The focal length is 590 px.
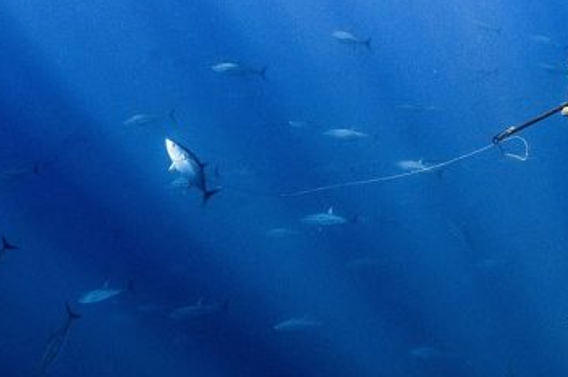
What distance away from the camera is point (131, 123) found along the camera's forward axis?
1128 cm

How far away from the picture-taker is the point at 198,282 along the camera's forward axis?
13.9 metres

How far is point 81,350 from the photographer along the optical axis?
13582mm

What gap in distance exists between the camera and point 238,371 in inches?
457

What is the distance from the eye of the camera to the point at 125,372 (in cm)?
1293

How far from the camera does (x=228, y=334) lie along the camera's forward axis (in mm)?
12083

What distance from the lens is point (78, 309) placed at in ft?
47.9

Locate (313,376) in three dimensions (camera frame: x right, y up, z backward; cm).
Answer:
(59, -348, -1118)

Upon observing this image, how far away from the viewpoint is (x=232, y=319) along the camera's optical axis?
1236 centimetres

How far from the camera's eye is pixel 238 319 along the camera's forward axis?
12356 mm
